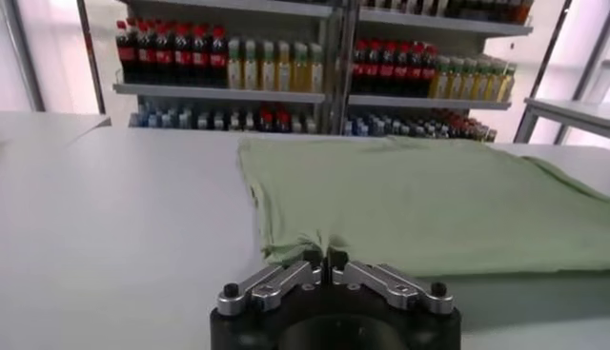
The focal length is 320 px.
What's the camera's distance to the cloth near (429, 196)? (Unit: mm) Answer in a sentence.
The cloth near (429, 196) is at a depth of 464 mm.

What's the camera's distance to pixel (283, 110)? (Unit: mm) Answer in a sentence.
Pixel (283, 110) is at a depth of 1586 mm.

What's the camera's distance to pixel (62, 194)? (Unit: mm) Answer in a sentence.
Pixel (62, 194) is at a depth of 392 mm.

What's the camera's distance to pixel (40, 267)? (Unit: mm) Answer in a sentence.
Pixel (40, 267) is at a depth of 285 mm.

